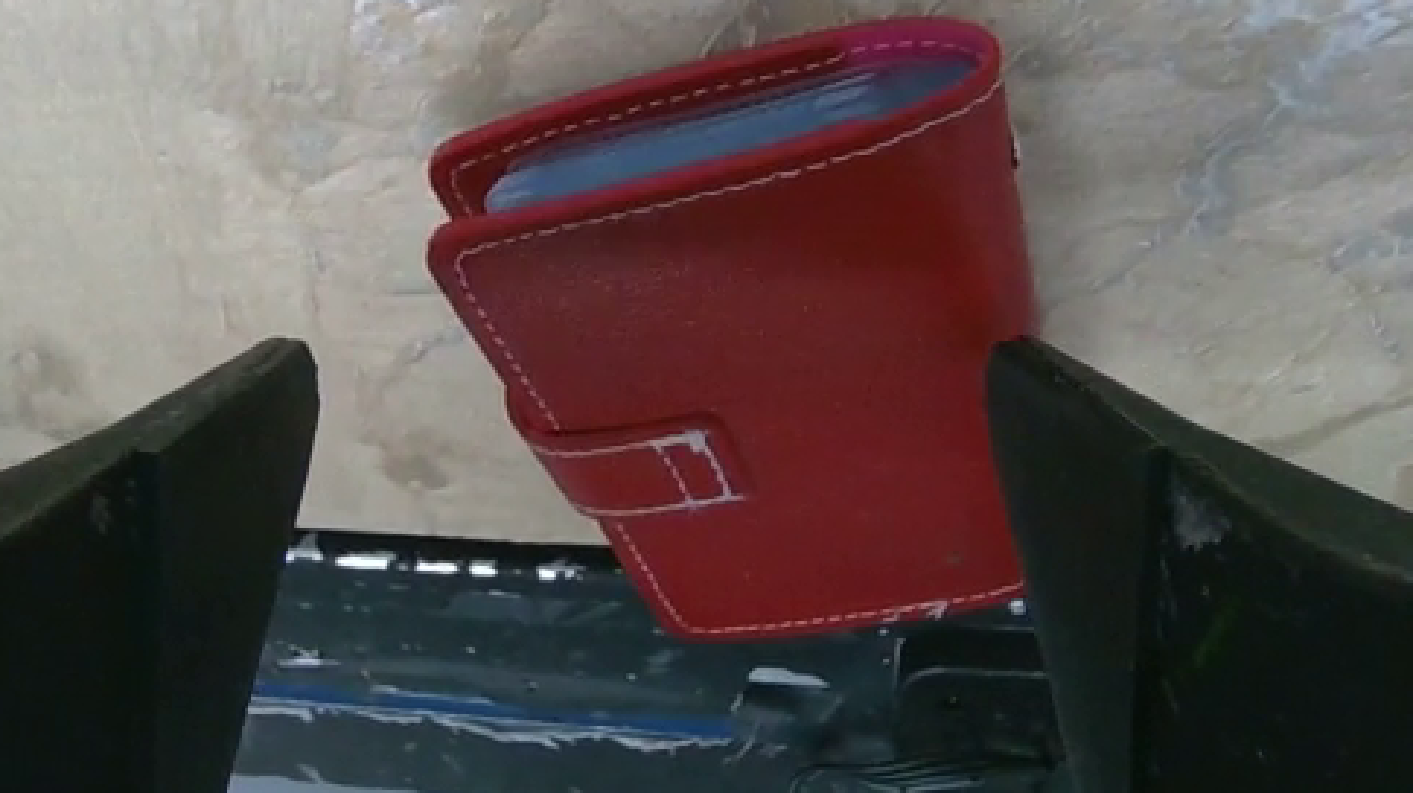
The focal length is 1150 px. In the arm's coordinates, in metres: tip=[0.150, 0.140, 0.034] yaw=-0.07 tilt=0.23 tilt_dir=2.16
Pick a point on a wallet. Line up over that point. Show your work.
Wallet: at (738, 342)
Spot straight below the gripper: (650, 351)
Error right in the picture ≈ 0.011 m
Error up in the picture ≈ 0.002 m
Picture right, in the arm's axes = (cos(yaw), sin(yaw)) = (cos(-0.07), sin(-0.07)) = (0.998, -0.070)
Picture up, in the arm's axes = (-sin(yaw), cos(yaw)) = (0.070, 0.998)
Move = error right · picture right + error up · picture up = 0.011 · (0.998, -0.070) + 0.002 · (0.070, 0.998) = (0.011, 0.001) m
New position = tip + move = (0.150, 0.140) + (0.011, 0.001) = (0.161, 0.141) m
Length of the move = √(0.011² + 0.001²) = 0.011 m
Lined up before the move (within 0.02 m)? 0.011 < 0.02, so yes
